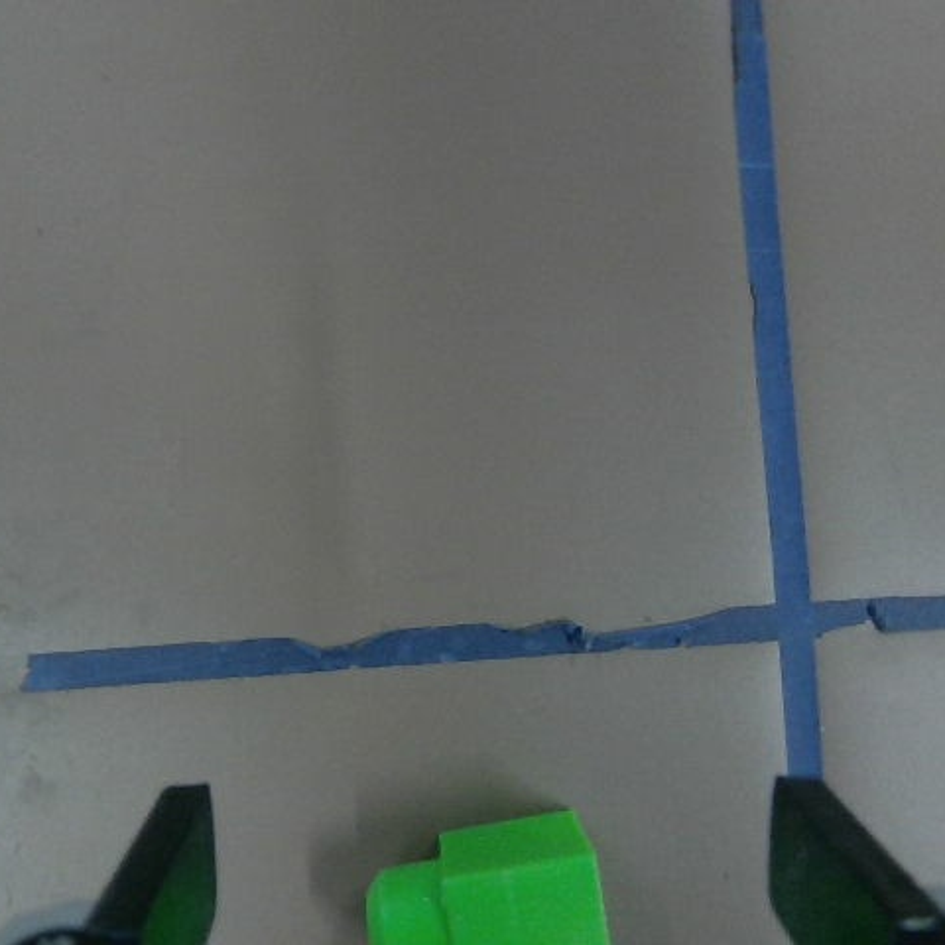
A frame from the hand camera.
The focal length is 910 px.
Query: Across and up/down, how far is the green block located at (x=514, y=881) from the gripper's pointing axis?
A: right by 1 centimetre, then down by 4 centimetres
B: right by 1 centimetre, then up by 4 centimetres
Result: A: right by 1 centimetre, then down by 4 centimetres
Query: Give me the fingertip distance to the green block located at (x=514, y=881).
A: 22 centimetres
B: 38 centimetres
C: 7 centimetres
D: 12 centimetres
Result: C: 7 centimetres
